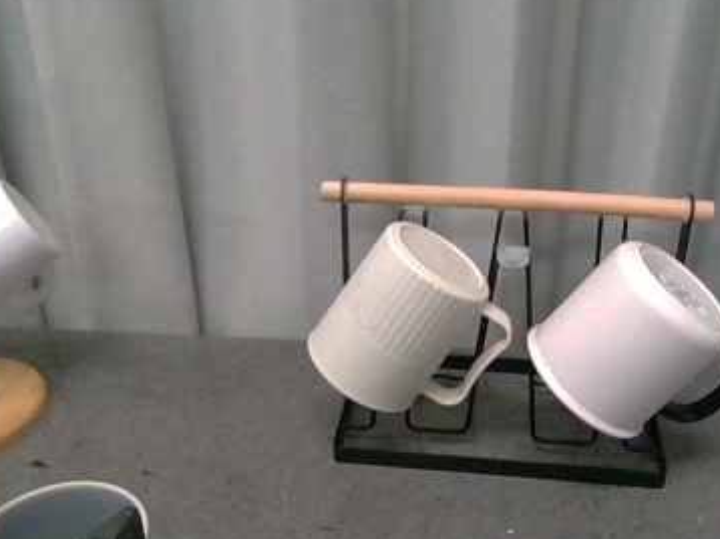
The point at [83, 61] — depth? 60 centimeters
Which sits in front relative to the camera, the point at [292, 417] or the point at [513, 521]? the point at [513, 521]
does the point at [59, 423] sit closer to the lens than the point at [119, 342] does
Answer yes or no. yes
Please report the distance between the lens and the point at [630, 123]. 61 centimeters
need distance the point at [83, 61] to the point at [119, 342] 24 centimeters
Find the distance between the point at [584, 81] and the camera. 63 centimeters
